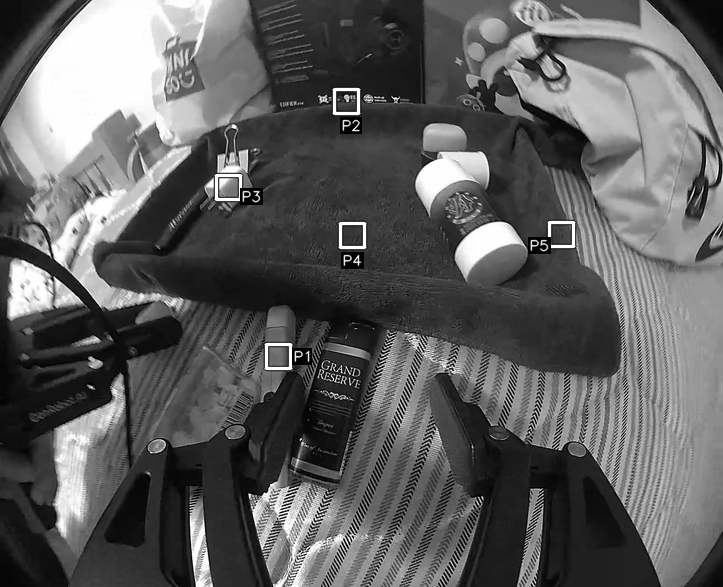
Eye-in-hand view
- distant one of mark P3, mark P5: Mark P3.
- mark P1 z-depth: 12 cm.
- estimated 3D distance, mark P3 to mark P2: 21 cm.
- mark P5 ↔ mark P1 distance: 16 cm.
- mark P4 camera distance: 17 cm.
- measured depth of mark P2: 28 cm.
